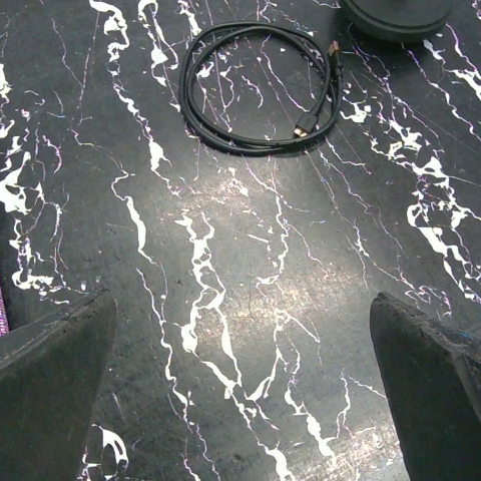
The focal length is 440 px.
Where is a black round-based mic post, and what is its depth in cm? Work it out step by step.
Location: (399, 20)
Edge pixels: (351, 21), (445, 21)
Size in pixels = 445 - 351 = 94 px
Actual size: about 9.1 cm
Depth = focal length * actual size / size in pixels = 440 * 9.1 / 94 = 42.6 cm
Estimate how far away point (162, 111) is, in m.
0.40
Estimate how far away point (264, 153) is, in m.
0.38
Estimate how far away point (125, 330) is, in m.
0.33
